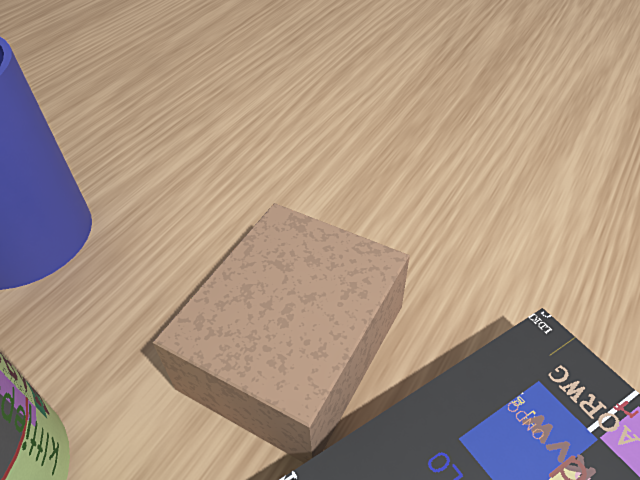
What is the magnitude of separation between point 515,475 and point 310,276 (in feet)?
0.327

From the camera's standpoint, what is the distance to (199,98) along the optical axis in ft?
1.212

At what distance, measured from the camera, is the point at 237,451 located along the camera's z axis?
0.675ft

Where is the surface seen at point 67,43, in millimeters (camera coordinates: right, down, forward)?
(-202, -157, 427)

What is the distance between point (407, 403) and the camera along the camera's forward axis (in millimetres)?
191

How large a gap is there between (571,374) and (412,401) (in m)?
0.061

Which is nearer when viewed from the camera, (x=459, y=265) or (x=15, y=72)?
(x=15, y=72)

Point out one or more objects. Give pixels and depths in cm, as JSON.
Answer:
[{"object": "box", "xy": [286, 329], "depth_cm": 19.7}]

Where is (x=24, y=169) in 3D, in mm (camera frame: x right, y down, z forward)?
(-128, -31, 231)

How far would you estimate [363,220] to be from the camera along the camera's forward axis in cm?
28.7

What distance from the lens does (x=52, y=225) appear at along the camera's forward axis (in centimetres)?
25.5

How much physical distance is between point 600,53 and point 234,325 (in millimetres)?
355

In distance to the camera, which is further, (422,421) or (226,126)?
(226,126)

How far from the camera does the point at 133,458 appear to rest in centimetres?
20.5

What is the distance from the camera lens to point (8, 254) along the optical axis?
247mm

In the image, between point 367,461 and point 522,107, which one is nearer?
point 367,461

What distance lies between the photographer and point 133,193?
0.306m

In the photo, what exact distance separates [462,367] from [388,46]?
28.8cm
